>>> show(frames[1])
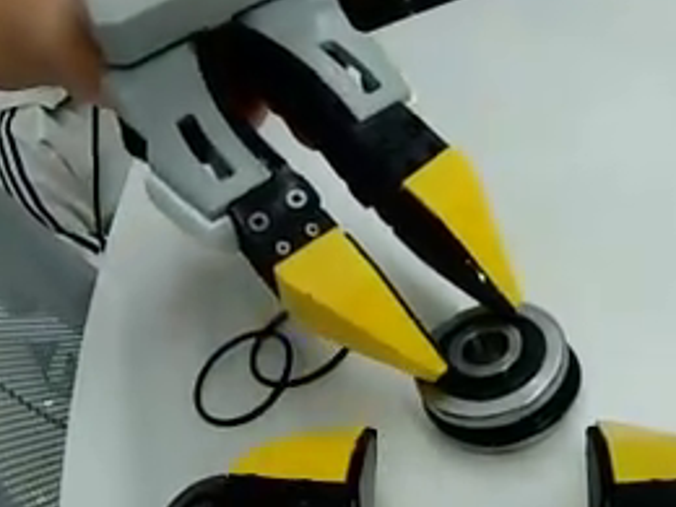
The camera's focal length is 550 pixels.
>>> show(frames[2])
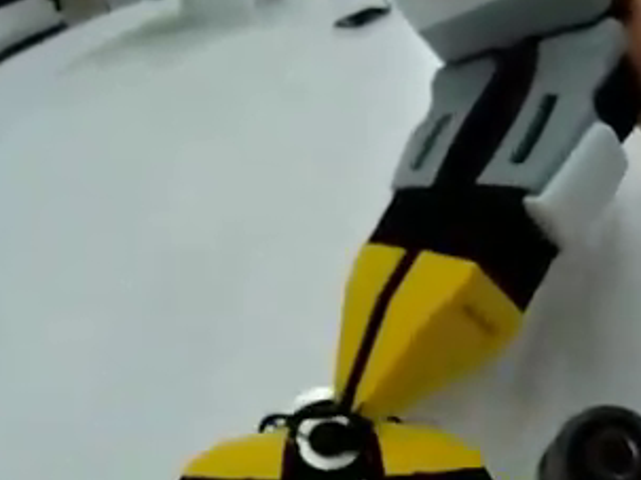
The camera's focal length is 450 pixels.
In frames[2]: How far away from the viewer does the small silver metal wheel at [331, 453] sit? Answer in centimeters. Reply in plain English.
Measured from the camera, the small silver metal wheel at [331, 453] is 11.9 cm away.
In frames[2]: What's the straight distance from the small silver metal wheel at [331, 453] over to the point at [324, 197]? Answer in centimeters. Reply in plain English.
In the real scene, the small silver metal wheel at [331, 453] and the point at [324, 197] are separated by 15.5 cm, point to point.
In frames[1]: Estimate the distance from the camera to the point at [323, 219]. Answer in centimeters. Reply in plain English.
Measured from the camera, the point at [323, 219] is 14.7 cm away.
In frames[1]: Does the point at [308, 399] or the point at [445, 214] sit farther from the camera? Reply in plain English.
Of the two, the point at [308, 399] and the point at [445, 214], the farther is the point at [308, 399].
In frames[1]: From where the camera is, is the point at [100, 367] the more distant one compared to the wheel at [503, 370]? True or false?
True.
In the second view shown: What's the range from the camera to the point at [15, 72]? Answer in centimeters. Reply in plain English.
Along the camera's viewing axis, the point at [15, 72] is 67.9 cm out.
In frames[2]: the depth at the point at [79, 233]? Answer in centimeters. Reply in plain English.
The image puts the point at [79, 233] at a depth of 24.5 cm.
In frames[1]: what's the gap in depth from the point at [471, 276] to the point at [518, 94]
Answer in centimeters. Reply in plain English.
The depth of the point at [518, 94] minus the depth of the point at [471, 276] comes out to 16.4 cm.
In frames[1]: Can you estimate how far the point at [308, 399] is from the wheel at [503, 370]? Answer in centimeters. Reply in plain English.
The segment joining the wheel at [503, 370] and the point at [308, 399] has a length of 7.1 cm.
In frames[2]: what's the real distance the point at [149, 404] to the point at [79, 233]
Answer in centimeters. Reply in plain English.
Straight-line distance, the point at [149, 404] to the point at [79, 233]: 13.8 cm.
